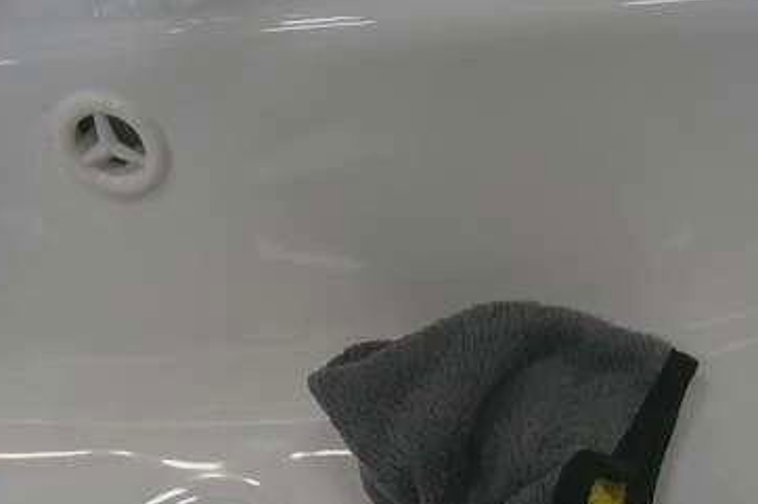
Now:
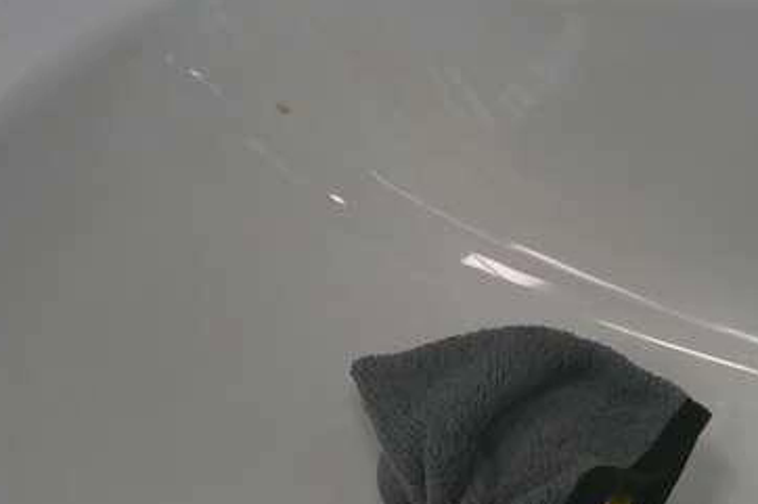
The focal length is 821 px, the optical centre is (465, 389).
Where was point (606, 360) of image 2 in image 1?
moved
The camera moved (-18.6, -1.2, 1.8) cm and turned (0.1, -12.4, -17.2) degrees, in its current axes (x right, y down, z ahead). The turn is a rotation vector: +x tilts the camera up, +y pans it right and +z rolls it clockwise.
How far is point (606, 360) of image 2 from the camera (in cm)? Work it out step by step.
Match in image 1: it moved, so can't triangulate
Depth ~ 22.7 cm
